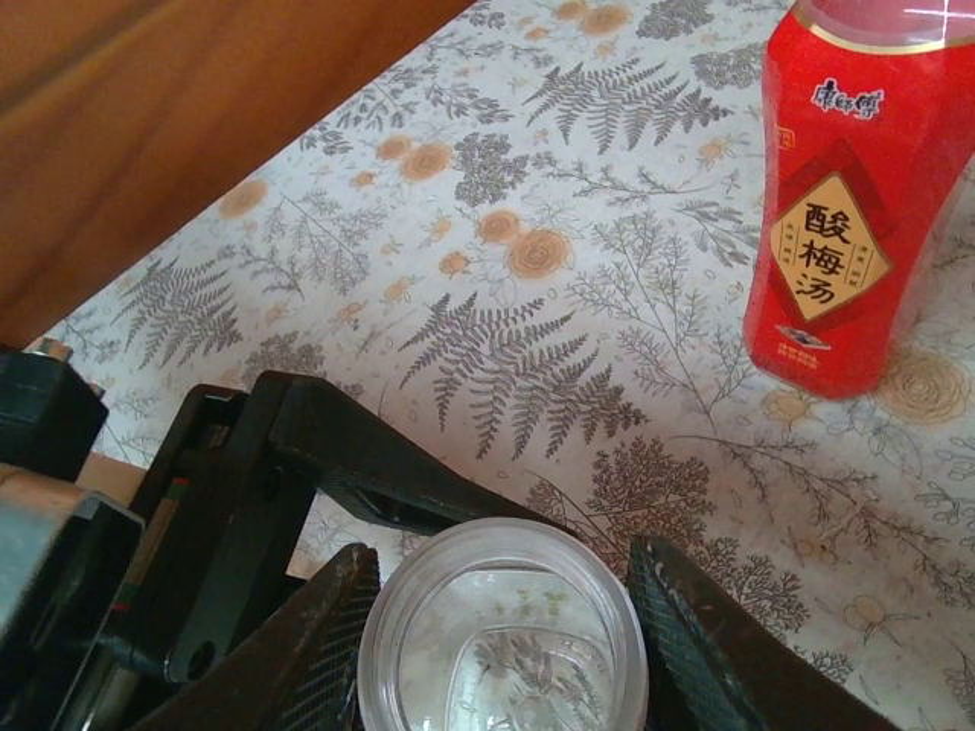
Quick check: is the end effector to the left of the red bottle at (869, 90)? Yes or no?
yes
Quick one: in the image, is the red bottle at (869, 90) right of the patterned cloth at (506, 244) or left of it?
right
Along the gripper's pointing axis, does a displacement of 100 mm leave the fingertips short of the plane level with the patterned cloth at (506, 244)? Yes or no?
yes
In the camera frame, which vertical direction should the end effector take to move toward the red bottle at (869, 90): up or down?
up
What is the depth of the patterned cloth at (506, 244) relative to the red bottle at (869, 90), as seen from the camera: closer or farther?
farther
